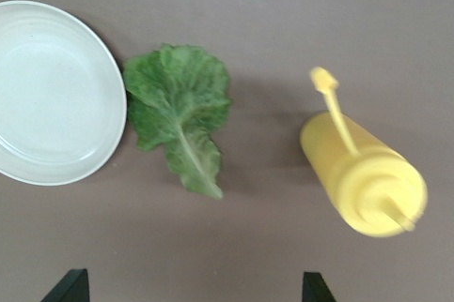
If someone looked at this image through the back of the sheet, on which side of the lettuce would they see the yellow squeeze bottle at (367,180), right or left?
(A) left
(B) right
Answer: (A) left
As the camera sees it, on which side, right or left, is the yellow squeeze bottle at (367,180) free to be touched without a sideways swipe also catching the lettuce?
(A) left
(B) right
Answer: (B) right
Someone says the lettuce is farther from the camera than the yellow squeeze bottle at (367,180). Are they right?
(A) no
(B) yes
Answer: (B) yes
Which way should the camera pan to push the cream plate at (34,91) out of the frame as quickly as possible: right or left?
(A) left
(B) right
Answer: (B) right
